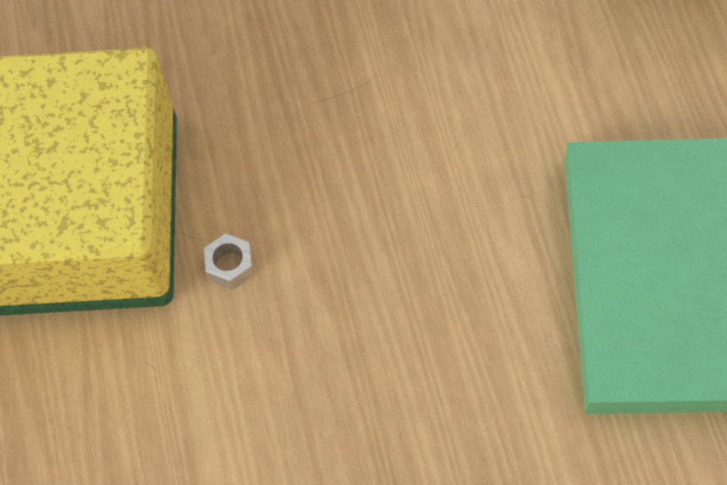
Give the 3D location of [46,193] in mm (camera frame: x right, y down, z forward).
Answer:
(-83, -13, 335)

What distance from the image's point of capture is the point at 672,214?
0.355 metres

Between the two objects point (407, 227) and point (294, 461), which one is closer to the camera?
point (294, 461)

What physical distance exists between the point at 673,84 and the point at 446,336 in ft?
0.349

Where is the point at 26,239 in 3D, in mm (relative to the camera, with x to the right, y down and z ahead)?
(-87, -1, 330)

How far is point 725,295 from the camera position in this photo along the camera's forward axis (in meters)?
0.345

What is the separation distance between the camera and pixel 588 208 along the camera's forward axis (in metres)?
0.357

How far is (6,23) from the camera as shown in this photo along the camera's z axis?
404mm

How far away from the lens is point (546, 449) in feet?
1.111

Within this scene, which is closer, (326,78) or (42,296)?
(42,296)

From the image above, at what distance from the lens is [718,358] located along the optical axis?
13.27 inches

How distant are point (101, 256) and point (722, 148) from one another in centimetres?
17.6

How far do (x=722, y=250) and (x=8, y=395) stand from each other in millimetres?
200

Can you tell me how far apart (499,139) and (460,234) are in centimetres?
3.4

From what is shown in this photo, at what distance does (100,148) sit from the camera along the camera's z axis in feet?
1.117

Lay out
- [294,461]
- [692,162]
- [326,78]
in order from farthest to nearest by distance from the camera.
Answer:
[326,78] > [692,162] > [294,461]

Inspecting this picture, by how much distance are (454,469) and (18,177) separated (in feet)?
0.454

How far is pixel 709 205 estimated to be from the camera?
1.169 ft

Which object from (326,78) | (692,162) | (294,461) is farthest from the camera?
(326,78)

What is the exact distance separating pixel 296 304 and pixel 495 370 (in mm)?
59

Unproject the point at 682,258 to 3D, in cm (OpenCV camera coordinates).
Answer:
(8.7, 0.4, 35.0)

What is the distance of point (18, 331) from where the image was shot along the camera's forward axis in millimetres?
359

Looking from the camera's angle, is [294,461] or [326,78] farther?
[326,78]
